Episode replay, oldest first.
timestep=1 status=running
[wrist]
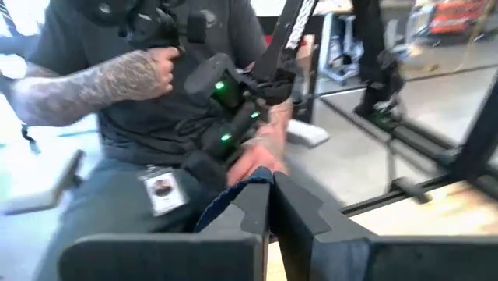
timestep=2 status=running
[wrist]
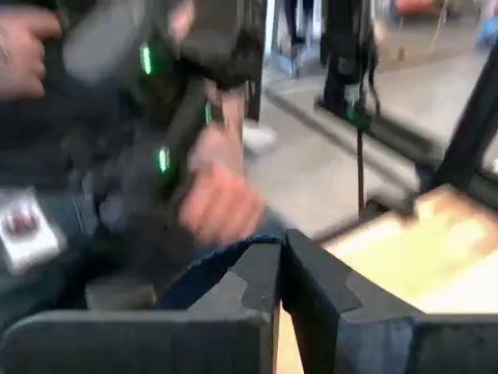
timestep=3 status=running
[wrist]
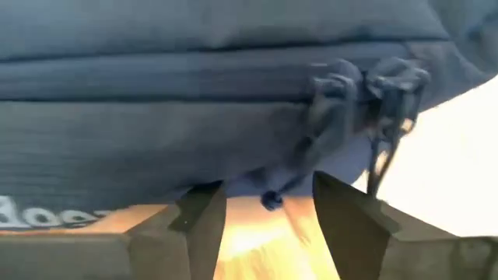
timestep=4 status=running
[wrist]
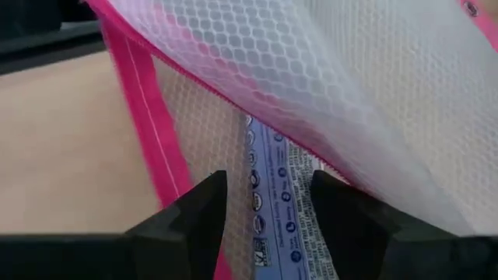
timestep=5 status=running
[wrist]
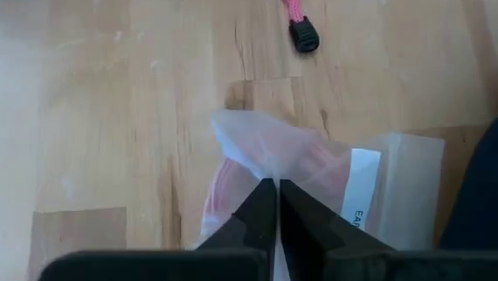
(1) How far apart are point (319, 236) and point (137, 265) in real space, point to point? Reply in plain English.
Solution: The straight-line distance between point (319, 236) and point (137, 265) is 4.3 cm.
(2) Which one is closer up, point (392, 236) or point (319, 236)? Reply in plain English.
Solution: In this photo, of point (392, 236) and point (319, 236), the one closer to the camera is point (319, 236).
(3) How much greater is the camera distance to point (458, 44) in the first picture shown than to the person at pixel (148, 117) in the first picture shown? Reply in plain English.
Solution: From the camera, point (458, 44) in the first picture shown is more distant than the person at pixel (148, 117) in the first picture shown by 337.7 cm.
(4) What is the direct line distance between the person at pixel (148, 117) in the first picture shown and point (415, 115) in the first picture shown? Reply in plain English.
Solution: From the person at pixel (148, 117) in the first picture shown to point (415, 115) in the first picture shown it is 273.0 cm.
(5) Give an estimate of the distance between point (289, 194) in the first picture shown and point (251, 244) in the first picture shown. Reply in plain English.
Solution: The direct distance between point (289, 194) in the first picture shown and point (251, 244) in the first picture shown works out to 4.9 cm.
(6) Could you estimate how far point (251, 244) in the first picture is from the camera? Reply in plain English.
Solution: The distance between the lens and point (251, 244) in the first picture is 3.5 cm.
